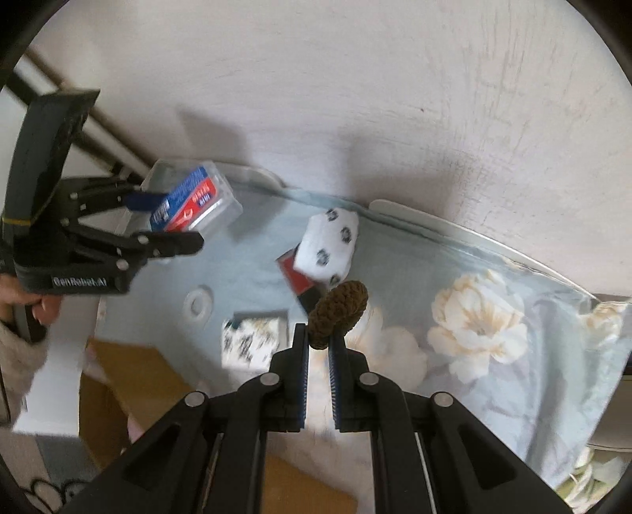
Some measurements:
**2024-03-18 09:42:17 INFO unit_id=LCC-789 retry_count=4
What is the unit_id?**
The unit_id is LCC-789.

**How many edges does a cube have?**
A cube has 12 edges.

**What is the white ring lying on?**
The white ring is lying on the light blue floral cloth.

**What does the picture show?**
A black gripper holds a brown, bumpy object over a light blue floral cloth with small items on it, while a second gripper on the left holds a clear container with a red and blue label.

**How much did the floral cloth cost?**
Can't tell from the photo.

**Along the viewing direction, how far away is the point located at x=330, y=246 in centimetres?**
19.1

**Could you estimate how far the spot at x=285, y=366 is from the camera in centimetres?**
8.5

